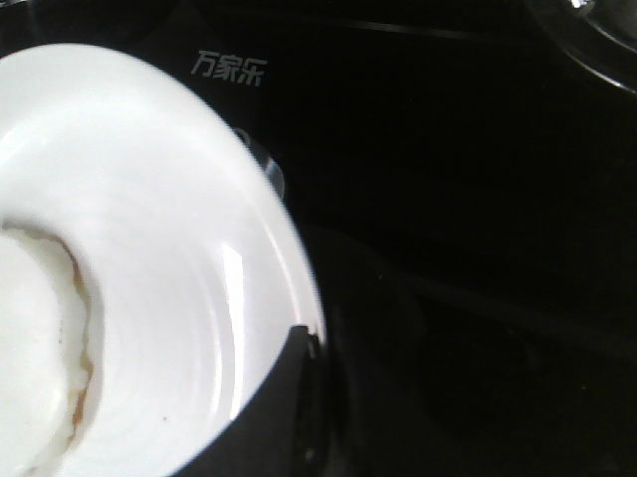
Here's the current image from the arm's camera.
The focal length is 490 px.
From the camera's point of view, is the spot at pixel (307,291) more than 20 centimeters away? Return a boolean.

False

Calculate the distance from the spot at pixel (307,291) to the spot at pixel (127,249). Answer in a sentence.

A string stretched from the spot at pixel (307,291) to the spot at pixel (127,249) would measure 6.1 centimeters.

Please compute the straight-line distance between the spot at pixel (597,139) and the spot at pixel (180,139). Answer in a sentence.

The distance separating the spot at pixel (597,139) and the spot at pixel (180,139) is roughly 16.2 centimeters.

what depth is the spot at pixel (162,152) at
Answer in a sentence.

From the lens, the spot at pixel (162,152) is about 14.3 centimeters away.

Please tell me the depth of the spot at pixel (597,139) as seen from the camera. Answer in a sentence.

The spot at pixel (597,139) appears at a camera distance of 19.8 centimeters.

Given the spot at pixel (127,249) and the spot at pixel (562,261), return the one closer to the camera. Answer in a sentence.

Of the spot at pixel (562,261) and the spot at pixel (127,249), the one nearer the lens is the spot at pixel (127,249).

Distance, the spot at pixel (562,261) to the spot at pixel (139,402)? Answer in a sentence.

A string stretched from the spot at pixel (562,261) to the spot at pixel (139,402) would measure 15.9 centimeters.

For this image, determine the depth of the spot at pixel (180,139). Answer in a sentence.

Looking through the camera, the spot at pixel (180,139) is about 14.1 centimeters away.

